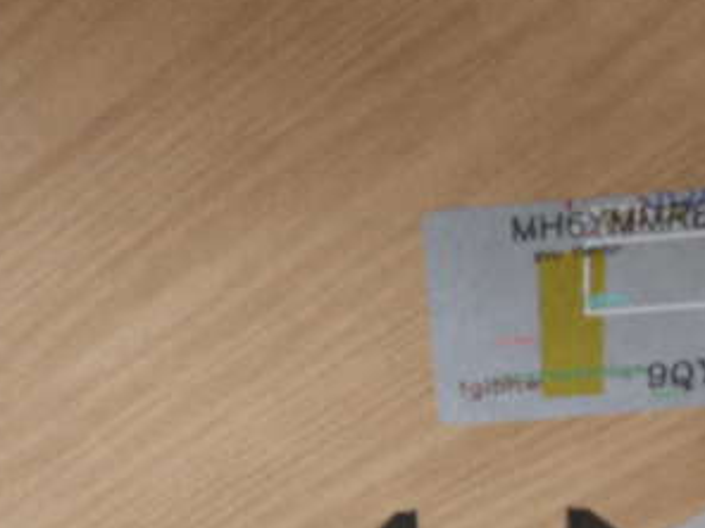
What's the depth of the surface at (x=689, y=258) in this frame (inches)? 7.3 inches from the camera.
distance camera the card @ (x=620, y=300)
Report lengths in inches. 7.5 inches or so.
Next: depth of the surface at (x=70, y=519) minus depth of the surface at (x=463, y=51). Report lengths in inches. Approximately 1.9 inches.
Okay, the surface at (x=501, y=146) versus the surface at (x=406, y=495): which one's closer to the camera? the surface at (x=501, y=146)
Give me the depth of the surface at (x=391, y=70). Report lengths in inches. Looks like 7.0 inches.
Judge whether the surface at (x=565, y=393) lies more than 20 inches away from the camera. no
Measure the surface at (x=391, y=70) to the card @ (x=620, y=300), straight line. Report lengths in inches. Around 2.8 inches, point to point.
